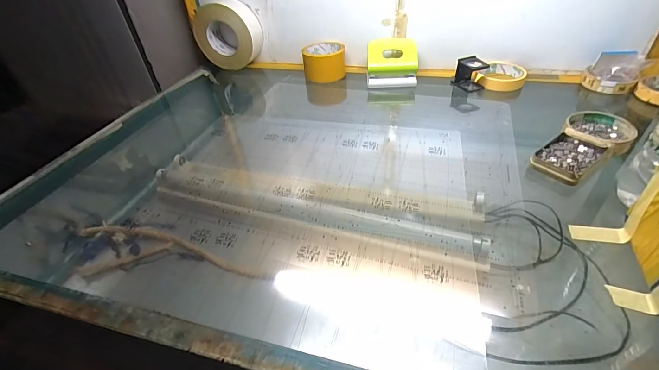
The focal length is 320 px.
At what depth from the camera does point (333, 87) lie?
2.460 ft

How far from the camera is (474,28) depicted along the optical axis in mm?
641

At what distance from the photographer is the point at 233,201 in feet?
1.370

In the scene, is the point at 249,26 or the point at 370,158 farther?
the point at 249,26

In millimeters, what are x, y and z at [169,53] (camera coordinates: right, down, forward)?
(-449, -371, 922)

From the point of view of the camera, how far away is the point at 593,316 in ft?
1.421

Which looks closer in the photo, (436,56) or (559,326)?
(559,326)

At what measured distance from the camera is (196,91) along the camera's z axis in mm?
819

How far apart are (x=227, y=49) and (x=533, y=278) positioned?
2.568 feet

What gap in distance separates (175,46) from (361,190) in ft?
2.657

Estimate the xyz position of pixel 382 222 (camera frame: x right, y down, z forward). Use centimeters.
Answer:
(6.2, 4.3, 37.0)

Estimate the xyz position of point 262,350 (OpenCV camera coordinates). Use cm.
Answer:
(-5.6, 14.0, 27.8)

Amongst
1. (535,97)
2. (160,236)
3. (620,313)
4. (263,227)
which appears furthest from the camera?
(535,97)

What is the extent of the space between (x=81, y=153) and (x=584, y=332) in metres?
0.799

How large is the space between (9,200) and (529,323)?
0.739 meters

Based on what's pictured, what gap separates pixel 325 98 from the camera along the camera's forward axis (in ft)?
2.483

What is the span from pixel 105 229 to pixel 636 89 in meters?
0.988

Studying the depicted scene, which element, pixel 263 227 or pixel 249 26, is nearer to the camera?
pixel 263 227

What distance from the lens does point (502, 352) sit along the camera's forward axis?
0.411 meters

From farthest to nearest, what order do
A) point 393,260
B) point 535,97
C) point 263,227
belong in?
1. point 535,97
2. point 263,227
3. point 393,260

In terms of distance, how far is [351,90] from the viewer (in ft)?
2.493

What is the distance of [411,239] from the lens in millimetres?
348

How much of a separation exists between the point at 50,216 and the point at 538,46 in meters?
0.935
